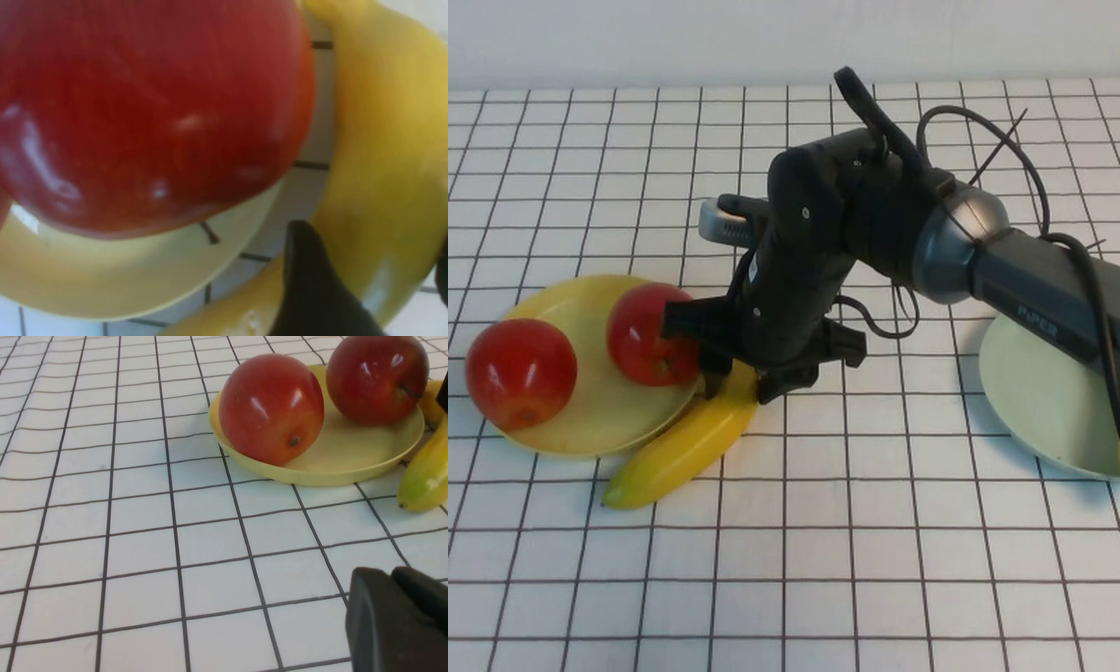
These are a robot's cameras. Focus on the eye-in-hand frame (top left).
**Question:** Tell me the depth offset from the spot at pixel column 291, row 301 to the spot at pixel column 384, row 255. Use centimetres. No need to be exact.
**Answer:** 4

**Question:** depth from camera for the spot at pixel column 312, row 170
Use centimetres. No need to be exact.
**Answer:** 17

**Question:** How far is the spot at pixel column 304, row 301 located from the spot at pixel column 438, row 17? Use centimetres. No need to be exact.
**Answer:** 12

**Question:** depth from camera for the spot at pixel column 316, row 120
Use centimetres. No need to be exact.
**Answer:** 16

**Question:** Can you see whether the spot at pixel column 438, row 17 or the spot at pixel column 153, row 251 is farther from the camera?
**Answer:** spot at pixel column 153, row 251

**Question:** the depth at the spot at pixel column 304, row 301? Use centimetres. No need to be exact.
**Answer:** 8

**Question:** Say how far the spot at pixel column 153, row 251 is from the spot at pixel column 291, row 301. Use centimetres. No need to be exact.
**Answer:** 13

